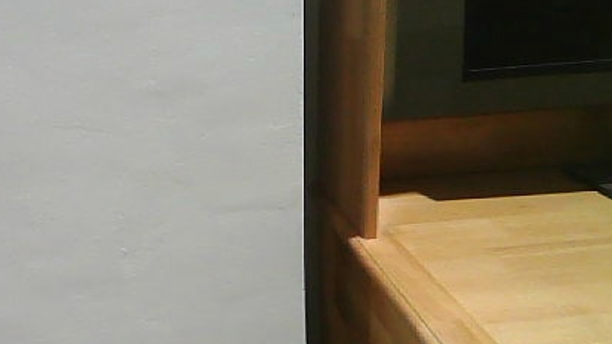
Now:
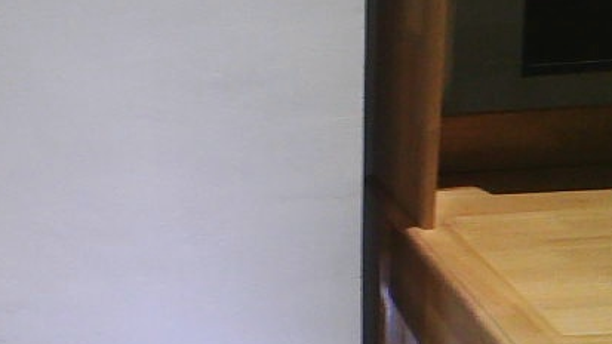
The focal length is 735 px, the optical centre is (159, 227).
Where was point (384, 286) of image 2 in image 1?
[329, 295]
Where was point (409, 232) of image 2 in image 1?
[352, 241]
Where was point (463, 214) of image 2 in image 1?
[405, 222]
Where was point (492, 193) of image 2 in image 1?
[434, 199]
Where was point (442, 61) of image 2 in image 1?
[381, 67]
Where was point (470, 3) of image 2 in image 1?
[410, 7]
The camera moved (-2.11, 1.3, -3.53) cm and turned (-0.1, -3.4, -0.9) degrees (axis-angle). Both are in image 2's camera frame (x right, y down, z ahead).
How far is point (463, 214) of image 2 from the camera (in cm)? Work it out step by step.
Same point in image 1: (405, 222)
Lens distortion: small
Without the rotation = (405, 222) rotated by (0.1, 3.4, 0.9) degrees = (455, 225)
Shift in y = 225 − 214 = 11 px
Pixels from centre = 225 − 227 = -2 px
Depth = (focal length × move down − pixels from centre × move ahead) / shift = (735 × 1.3 − (-2) × (-3.53)) / 11 = (955.5 − 7.06) / 11 = 948.44 / 11 = 86.2 cm
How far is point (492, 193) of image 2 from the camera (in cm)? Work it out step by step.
Same point in image 1: (434, 199)
Lens distortion: small
Without the rotation = (434, 199) rotated by (0.1, 3.4, 0.9) degrees = (485, 202)
Shift in y = 202 − 193 = 9 px, too small to triangulate
Depth ≈ 94.4 cm
